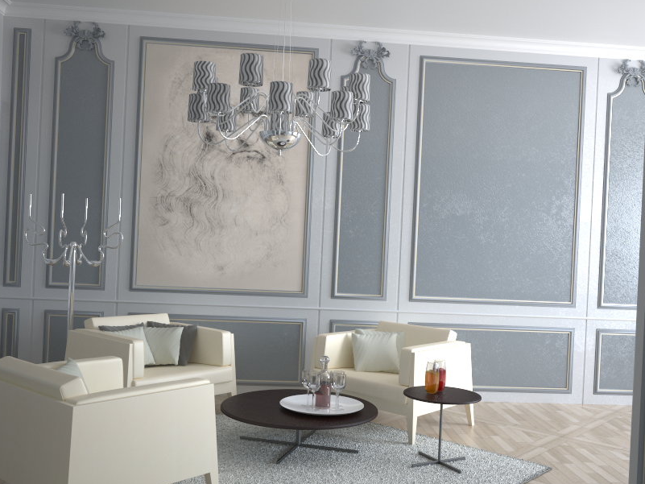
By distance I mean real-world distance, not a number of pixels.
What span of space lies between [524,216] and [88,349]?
3249 mm

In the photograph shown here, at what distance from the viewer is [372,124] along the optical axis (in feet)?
17.4

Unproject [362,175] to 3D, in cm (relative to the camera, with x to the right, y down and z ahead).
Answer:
(30, -49, 531)

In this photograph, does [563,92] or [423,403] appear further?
[563,92]

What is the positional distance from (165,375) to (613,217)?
139 inches

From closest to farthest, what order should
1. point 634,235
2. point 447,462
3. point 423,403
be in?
point 447,462 < point 423,403 < point 634,235

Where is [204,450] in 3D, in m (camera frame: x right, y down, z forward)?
(-0.50, 0.89, 3.05)

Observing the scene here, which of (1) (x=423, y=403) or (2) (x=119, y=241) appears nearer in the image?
(1) (x=423, y=403)

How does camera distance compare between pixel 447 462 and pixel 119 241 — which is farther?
pixel 119 241

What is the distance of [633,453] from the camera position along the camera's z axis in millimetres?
2020

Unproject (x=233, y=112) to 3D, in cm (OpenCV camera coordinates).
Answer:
(-52, -75, 417)

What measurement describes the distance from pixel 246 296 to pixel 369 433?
1471 millimetres

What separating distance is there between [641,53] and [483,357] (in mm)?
2630

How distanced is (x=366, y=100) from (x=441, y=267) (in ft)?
6.32

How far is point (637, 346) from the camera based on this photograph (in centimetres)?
202

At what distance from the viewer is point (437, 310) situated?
5.36 metres

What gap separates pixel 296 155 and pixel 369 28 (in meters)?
1.07

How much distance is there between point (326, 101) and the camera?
529cm

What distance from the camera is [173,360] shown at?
457 cm

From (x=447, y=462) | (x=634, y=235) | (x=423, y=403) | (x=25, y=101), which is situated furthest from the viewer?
(x=634, y=235)

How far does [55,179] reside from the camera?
16.9ft

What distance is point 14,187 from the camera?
515cm

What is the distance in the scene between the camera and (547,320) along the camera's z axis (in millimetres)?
5424
